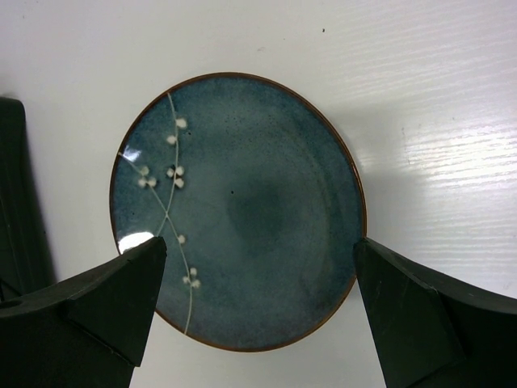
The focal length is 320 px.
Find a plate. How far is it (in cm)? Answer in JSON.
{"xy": [230, 169], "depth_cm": 25.0}
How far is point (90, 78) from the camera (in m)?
0.298
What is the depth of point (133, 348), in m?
0.111
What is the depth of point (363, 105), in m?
0.219
